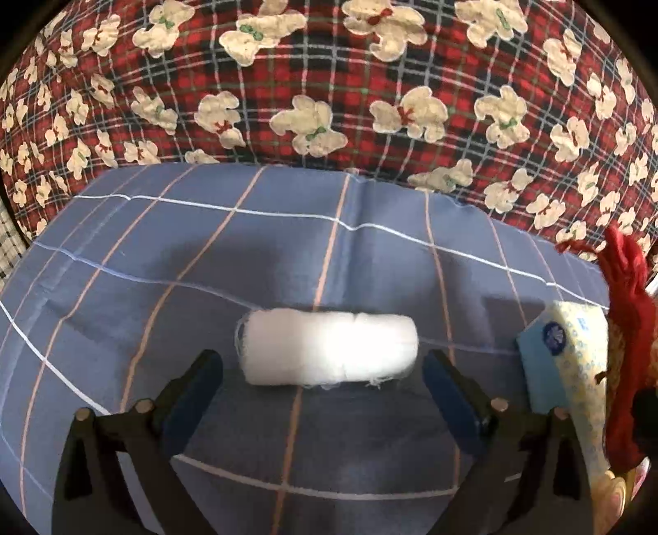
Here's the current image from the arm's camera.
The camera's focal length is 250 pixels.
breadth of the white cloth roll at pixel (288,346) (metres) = 0.03
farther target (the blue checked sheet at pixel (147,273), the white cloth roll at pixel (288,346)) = blue checked sheet
